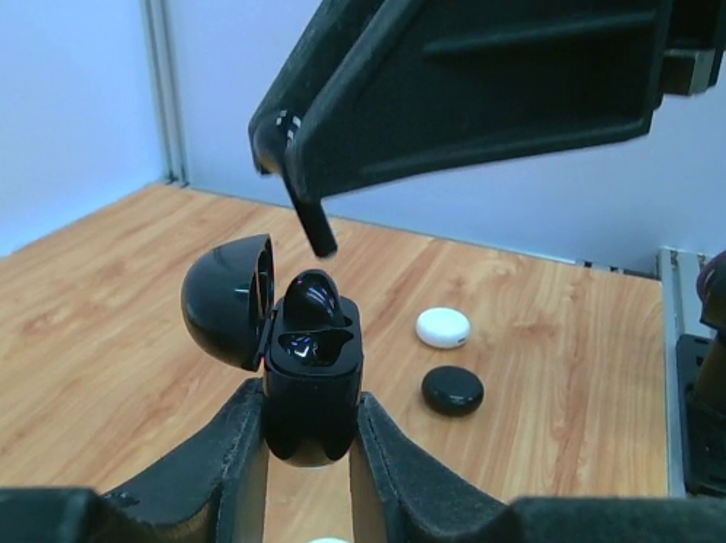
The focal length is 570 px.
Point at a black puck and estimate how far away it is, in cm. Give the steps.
Position in the image: (454, 390)
Opposite edges: (422, 390), (483, 390)
Size in pixels = 483 - 422 = 61 px
Real size: about 4.8 cm
Depth = focal length * real size / size in pixels = 570 * 4.8 / 61 = 44.9 cm
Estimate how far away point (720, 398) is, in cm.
42.1
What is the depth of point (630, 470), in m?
0.401
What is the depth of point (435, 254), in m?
0.683
